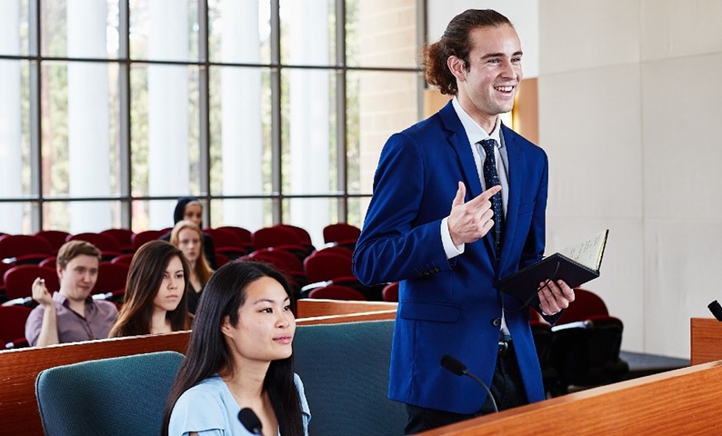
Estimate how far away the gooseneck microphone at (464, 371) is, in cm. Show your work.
Opposite edges: (441, 359), (499, 409)
Real size across the view: about 13.7 cm
Apparent size = sqrt((499 - 441)^2 + (409 - 359)^2) = 77 px
Focal length: about 1040 px
Distance from the camera = focal length * real size / apparent size = 1040 * 13.7 / 77 = 185.0 cm
